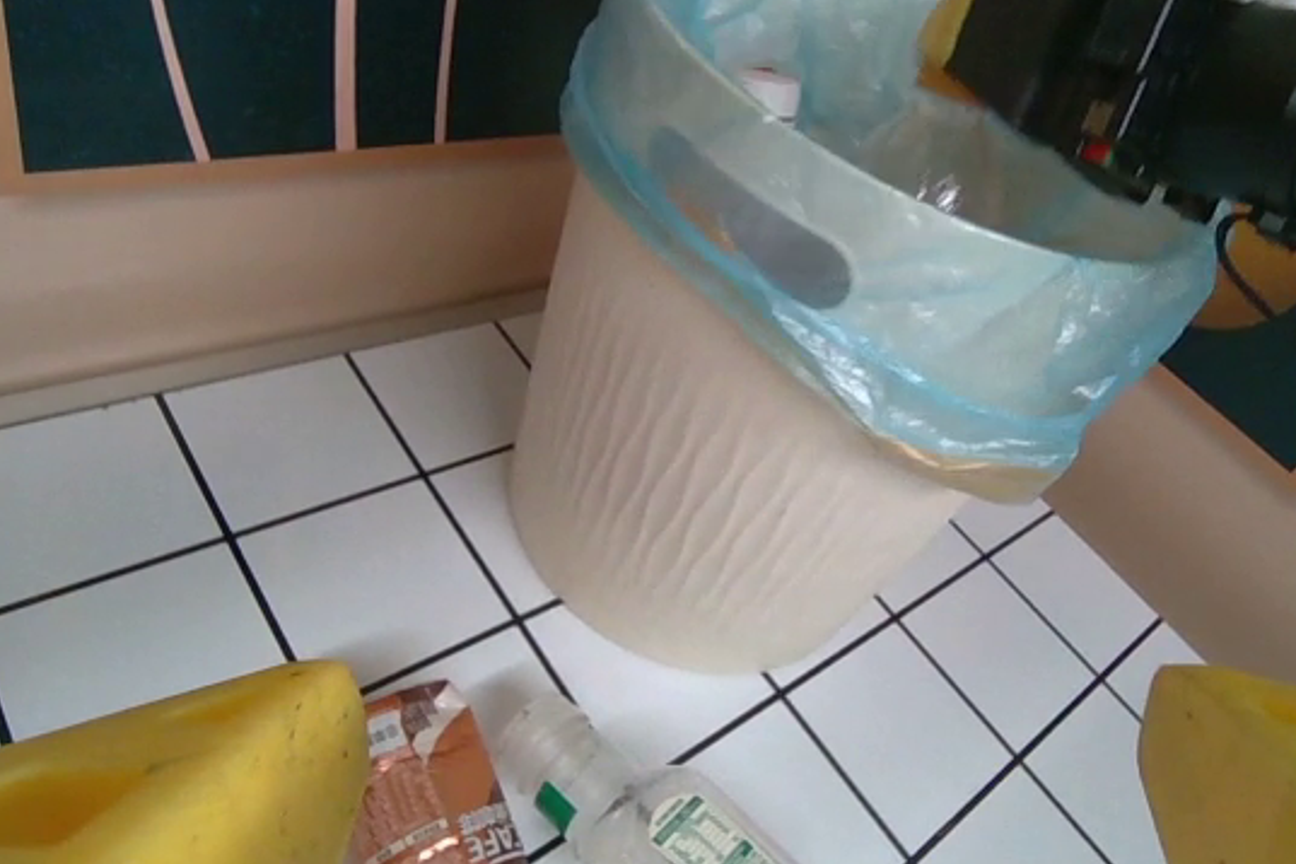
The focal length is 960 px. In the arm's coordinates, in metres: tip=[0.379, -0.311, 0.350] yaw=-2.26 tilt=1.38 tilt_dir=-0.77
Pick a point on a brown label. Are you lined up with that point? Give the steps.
Brown label: at (440, 850)
Where the gripper would land if lowered straight down: below the picture
Offset right in the picture ≈ -0.006 m
Offset up in the picture ≈ 0.105 m
Picture right, in the arm's axes = (cos(yaw), sin(yaw)) = (cos(-2.26), sin(-2.26)) = (-0.636, -0.772)
Picture up, in the arm's axes = (-sin(yaw), cos(yaw)) = (0.772, -0.636)
Move = offset right * picture right + offset up * picture up = -0.006 * (-0.636, -0.772) + 0.105 * (0.772, -0.636) = (0.085, -0.062) m
Target = tip + move = (0.379, -0.311) + (0.085, -0.062) = (0.464, -0.373) m
Length of the move = sqrt(0.085^2 + (-0.062)^2) = 0.105 m
Lined up (within 0.02 m)? 0.105 >= 0.02, so no
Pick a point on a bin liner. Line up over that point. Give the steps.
Bin liner: at (971, 343)
Where the gripper would land if lowered straight down: below the picture
Offset right in the picture ≈ 0.109 m
Offset up in the picture ≈ 0.203 m
Picture right, in the arm's axes = (cos(yaw), sin(yaw)) = (cos(-2.26), sin(-2.26)) = (-0.636, -0.772)
Picture up, in the arm's axes = (-sin(yaw), cos(yaw)) = (0.772, -0.636)
Move = offset right * picture right + offset up * picture up = 0.109 * (-0.636, -0.772) + 0.203 * (0.772, -0.636) = (0.087, -0.213) m
Target = tip + move = (0.379, -0.311) + (0.087, -0.213) = (0.466, -0.524) m
Length of the move = sqrt(0.087^2 + (-0.213)^2) = 0.230 m
Already lined up (within 0.02 m)? 0.230 >= 0.02, so no
